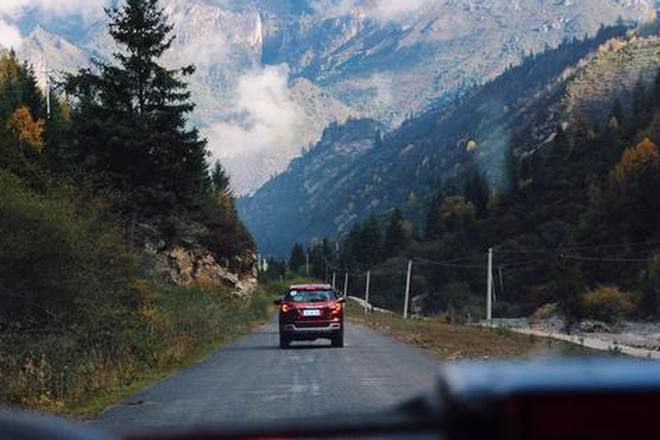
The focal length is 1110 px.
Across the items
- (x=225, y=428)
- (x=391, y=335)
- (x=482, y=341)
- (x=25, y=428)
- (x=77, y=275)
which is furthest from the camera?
(x=391, y=335)

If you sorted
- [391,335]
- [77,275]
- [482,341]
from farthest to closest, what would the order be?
[391,335]
[482,341]
[77,275]

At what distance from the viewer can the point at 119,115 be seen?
51.1 metres

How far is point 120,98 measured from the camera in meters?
51.3

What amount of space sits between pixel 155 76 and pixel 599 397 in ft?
166

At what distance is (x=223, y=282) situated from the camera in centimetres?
7488

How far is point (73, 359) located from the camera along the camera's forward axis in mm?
21941

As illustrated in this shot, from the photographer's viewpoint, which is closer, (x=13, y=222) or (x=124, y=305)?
(x=13, y=222)

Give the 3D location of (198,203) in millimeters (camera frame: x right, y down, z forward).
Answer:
(-6195, -790, 52482)

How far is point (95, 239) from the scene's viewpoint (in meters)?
27.5

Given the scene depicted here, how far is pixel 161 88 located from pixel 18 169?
7.40m

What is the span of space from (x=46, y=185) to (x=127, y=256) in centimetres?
357

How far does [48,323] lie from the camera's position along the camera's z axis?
22871 millimetres

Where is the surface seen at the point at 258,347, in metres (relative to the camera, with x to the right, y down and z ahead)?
(-2.44, 4.34, 38.19)

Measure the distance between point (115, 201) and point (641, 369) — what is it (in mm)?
46275

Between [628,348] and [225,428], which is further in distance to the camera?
[628,348]

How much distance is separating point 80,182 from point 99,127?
1101 cm

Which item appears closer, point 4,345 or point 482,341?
point 4,345

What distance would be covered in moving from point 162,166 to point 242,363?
23.2 m

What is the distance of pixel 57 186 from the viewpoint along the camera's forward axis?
30.9 metres

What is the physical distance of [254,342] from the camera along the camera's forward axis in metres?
42.1

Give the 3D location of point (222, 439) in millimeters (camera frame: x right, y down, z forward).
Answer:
(-205, 417, 2127)

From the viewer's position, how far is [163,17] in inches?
2020
